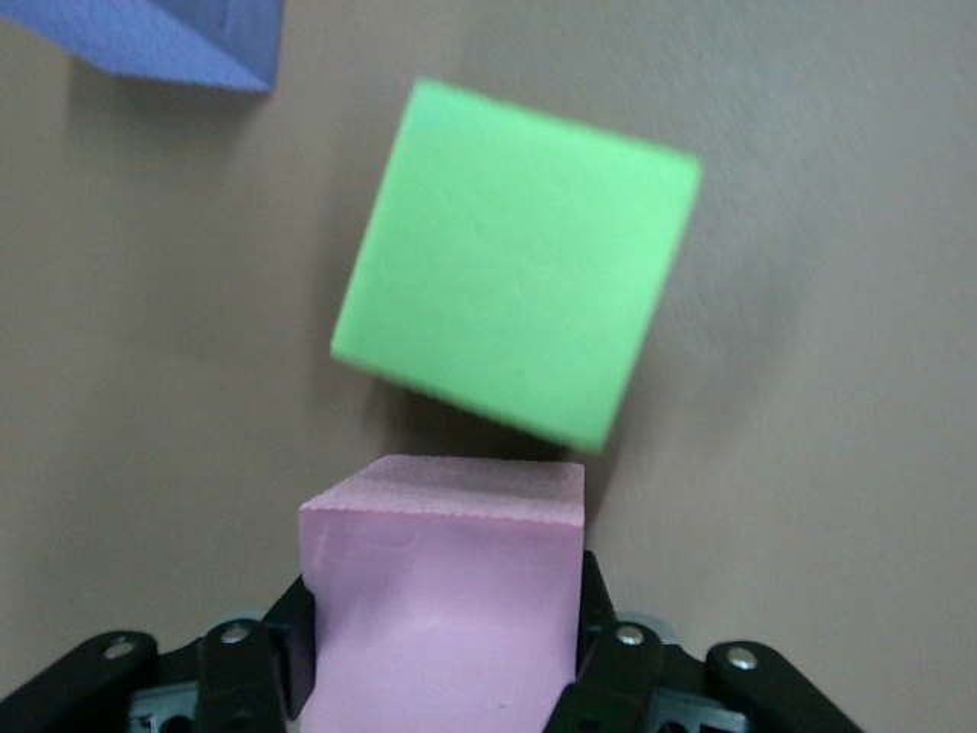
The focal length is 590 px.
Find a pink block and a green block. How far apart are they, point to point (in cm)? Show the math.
Pink block: pixel (443, 561), depth ~ 12.5 cm
Green block: pixel (524, 232), depth ~ 12.2 cm
Offset across the image ~ 7.1 cm
Depth offset = 12.5 - 12.2 = 0.3 cm
Straight-line distance = sqrt(offset across the image**2 + depth offset**2) = sqrt(7.1**2 + 0.3**2) = 7.1 cm
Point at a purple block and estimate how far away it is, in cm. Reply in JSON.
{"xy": [191, 41], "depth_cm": 15.3}
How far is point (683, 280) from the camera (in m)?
0.17
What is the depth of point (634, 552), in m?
0.18
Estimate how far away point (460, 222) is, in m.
0.12
